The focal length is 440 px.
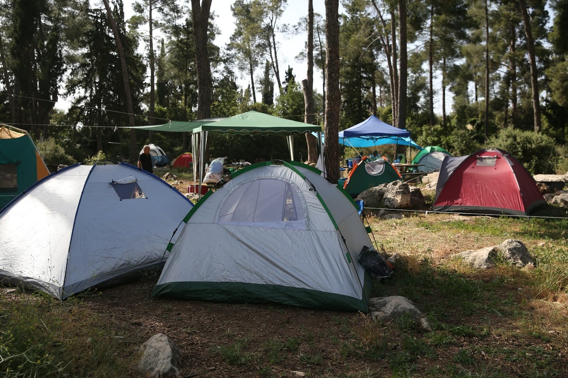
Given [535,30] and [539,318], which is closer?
[539,318]

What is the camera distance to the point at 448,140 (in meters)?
25.4

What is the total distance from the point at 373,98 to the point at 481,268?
3145 cm

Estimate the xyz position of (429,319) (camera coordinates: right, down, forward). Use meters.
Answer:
(1.36, 1.22, 4.11)

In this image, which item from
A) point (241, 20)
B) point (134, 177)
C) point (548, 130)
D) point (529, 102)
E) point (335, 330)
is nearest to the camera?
point (335, 330)

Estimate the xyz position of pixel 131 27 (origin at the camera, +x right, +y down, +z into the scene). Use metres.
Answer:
(-9.52, -10.14, 27.48)

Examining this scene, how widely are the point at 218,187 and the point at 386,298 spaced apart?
7.16ft

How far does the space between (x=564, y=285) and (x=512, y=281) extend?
0.56m

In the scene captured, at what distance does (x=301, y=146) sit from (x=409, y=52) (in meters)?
9.29

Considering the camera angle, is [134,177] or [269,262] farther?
[134,177]

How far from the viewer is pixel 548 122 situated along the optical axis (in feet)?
84.1

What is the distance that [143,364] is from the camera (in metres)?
3.15

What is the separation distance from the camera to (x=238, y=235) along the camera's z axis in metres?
4.70

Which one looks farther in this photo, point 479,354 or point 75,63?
point 75,63

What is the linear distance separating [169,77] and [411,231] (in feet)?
93.5

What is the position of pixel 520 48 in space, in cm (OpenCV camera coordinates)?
(1410, -839, 2619)

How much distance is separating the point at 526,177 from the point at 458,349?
7061 millimetres

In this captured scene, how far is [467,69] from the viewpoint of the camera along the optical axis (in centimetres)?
3119

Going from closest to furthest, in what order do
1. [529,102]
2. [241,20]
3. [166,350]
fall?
[166,350], [529,102], [241,20]

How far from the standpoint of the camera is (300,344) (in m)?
3.68

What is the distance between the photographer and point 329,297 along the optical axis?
4301 mm

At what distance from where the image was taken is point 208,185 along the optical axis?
1220cm

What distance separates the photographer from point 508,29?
26.0m
